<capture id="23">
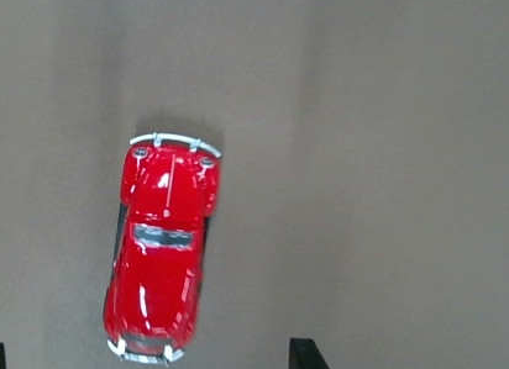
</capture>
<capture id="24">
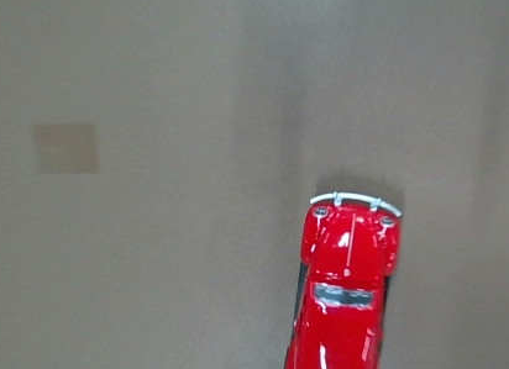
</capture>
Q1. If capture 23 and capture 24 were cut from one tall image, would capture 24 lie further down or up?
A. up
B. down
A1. A.

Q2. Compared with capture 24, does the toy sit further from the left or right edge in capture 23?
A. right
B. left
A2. A.

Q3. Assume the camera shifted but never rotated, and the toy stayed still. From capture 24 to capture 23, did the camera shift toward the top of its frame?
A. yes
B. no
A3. B.

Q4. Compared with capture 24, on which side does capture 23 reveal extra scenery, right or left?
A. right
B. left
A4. A.

